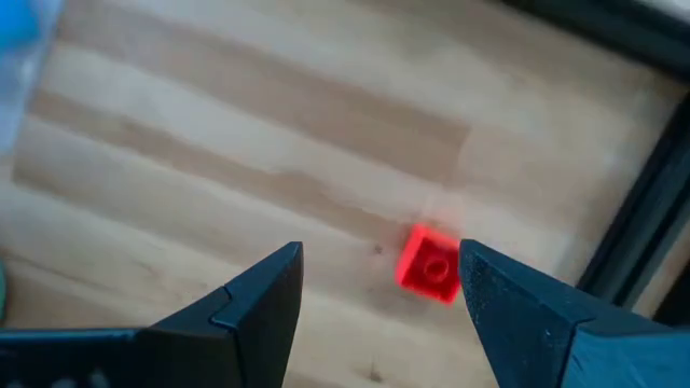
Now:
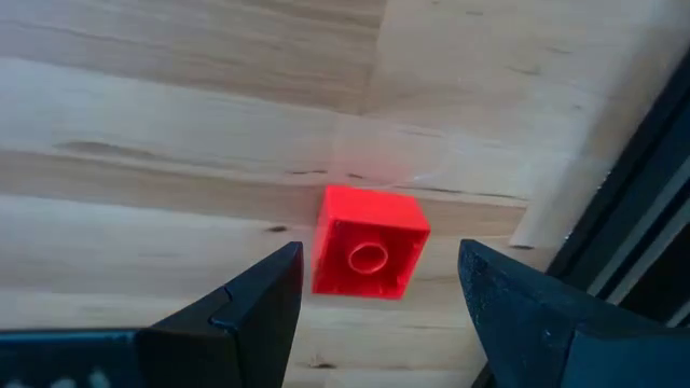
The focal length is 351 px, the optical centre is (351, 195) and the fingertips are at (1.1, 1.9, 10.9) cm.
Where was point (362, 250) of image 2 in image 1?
[433, 264]
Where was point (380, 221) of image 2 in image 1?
[446, 245]
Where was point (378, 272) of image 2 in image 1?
[442, 282]
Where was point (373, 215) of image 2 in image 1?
[446, 240]
